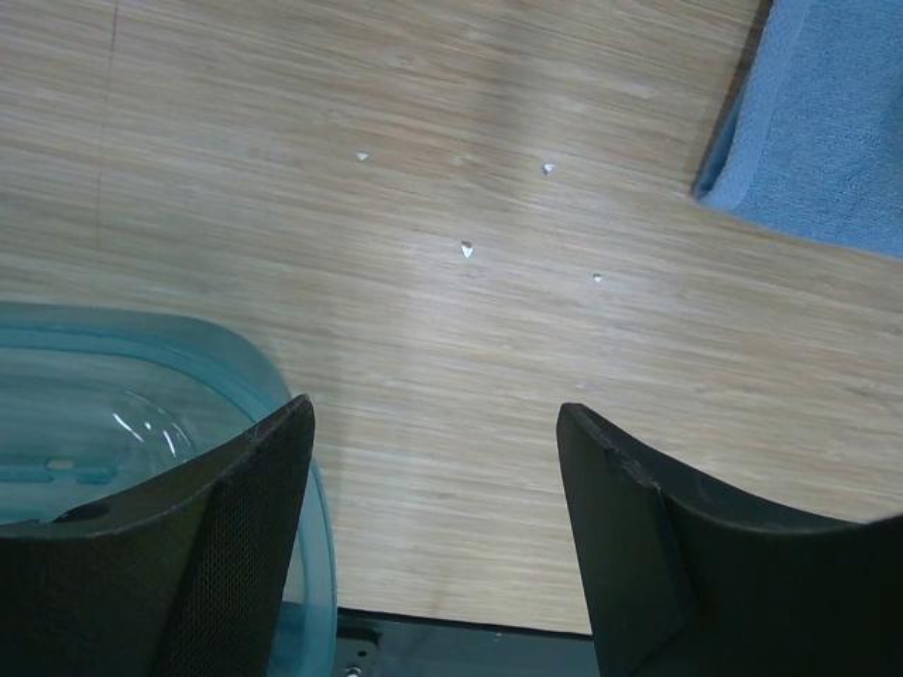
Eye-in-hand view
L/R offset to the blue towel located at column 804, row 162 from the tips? To be in line with the blue towel located at column 804, row 162, the fingertips should slide 15.5 cm to the right.
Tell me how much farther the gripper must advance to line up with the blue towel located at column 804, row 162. Counting only the direction the gripper points, the blue towel located at column 804, row 162 is ahead of the jaw tips by 12.6 cm.
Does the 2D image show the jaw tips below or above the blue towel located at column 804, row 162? The jaw tips appear below the blue towel located at column 804, row 162 in the 2D image.
